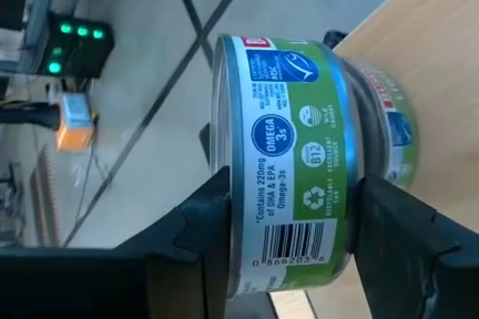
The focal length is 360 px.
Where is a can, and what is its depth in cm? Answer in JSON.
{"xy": [286, 125], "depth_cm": 9.0}
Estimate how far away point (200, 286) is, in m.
0.06
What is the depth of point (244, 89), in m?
0.09
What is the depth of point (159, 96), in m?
2.27
